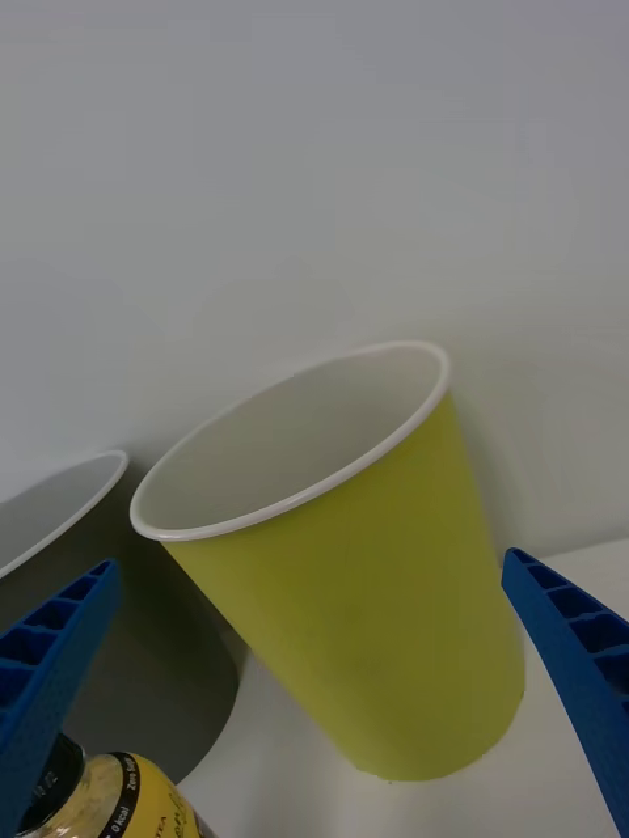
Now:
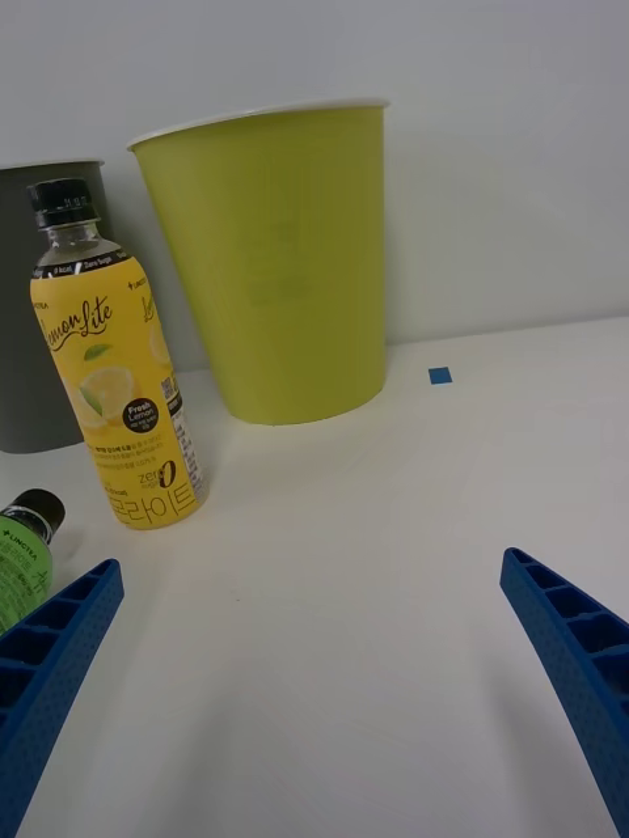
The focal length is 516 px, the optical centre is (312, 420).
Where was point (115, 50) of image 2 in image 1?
[119, 332]
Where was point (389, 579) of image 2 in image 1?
out of view
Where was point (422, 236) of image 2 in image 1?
[532, 440]
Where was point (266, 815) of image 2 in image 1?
out of view
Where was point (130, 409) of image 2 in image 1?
out of view
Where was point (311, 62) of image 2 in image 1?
[338, 287]
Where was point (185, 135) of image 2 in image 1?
[185, 543]
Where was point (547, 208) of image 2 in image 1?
out of view
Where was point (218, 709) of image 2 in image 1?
out of view
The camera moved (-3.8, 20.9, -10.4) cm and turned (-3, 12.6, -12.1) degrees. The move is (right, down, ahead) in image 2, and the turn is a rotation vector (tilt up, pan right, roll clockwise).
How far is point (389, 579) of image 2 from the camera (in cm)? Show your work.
In image 1: out of view, so can't triangulate
Depth by eye ≈ 26.3 cm
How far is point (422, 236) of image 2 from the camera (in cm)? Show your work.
In image 1: (532, 440)
Lens distortion: small
Without the rotation = (532, 440) rotated by (3, -12.6, 12.1) degrees = (402, 444)
Parallax in y = 444 - 236 = 208 px
Pixels from centre = 444 - 420 = 24 px
Depth = (focal length × move down - pixels from centre × move ahead) / parallax = (516 × 20.9 - 24 × (-10.4)) / 208 = (10784.4 - (-249.6)) / 208 = 11034 / 208 = 53.0 cm
